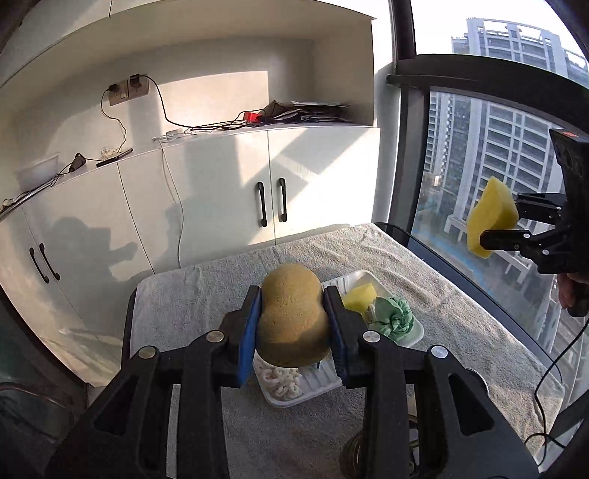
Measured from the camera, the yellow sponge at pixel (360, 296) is 0.377 meters away.
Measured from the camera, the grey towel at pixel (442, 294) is 0.424 meters away.
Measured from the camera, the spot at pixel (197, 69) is 0.663 meters away.
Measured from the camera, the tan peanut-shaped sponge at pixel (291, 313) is 0.097 meters away.
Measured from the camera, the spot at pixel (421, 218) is 0.862 meters away.
